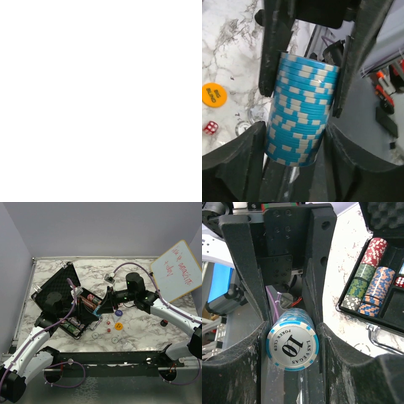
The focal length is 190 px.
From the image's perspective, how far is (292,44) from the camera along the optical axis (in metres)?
0.595

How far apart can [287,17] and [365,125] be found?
67.9 cm

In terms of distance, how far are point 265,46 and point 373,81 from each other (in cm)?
91.9

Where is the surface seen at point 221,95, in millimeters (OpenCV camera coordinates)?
(-155, -10, 366)

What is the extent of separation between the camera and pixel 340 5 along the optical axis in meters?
0.136

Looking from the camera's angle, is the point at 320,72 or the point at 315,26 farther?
the point at 315,26

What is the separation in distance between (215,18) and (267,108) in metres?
0.231

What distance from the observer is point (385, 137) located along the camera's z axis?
0.816 m

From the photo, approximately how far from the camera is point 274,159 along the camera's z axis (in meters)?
0.121

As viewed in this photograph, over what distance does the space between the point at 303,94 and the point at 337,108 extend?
23 mm

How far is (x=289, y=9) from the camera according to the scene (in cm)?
11.5

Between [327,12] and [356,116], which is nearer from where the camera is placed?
[327,12]

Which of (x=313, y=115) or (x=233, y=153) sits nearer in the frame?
(x=233, y=153)

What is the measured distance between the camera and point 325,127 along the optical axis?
0.128 meters

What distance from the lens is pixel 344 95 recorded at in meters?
0.112

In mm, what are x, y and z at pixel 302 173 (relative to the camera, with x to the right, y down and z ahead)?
(-1, 164, 433)

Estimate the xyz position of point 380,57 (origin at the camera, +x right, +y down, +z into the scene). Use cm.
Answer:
(32.1, -18.0, 79.6)

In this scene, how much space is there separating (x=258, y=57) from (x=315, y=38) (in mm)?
295

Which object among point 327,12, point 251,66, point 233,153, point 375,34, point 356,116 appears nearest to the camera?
point 233,153

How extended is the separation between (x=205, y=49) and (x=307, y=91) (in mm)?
350

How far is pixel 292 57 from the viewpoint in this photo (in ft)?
0.355

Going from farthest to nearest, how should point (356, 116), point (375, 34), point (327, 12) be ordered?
point (356, 116) > point (327, 12) > point (375, 34)

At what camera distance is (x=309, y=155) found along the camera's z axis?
4.82 inches
